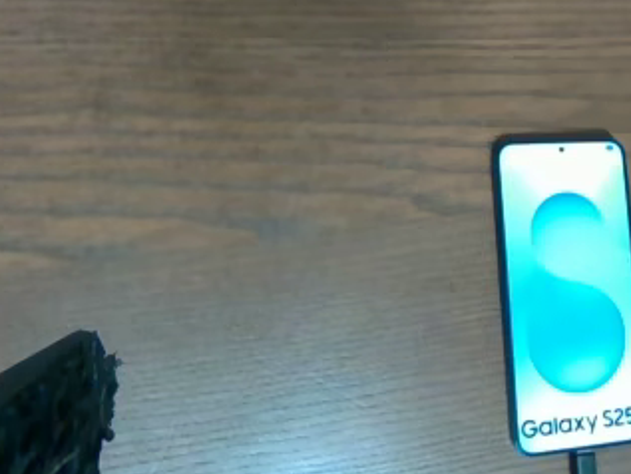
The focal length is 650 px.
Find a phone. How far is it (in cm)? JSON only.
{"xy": [560, 180], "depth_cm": 34.0}
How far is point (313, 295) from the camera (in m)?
0.311
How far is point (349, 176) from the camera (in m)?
0.324
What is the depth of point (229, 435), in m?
0.293
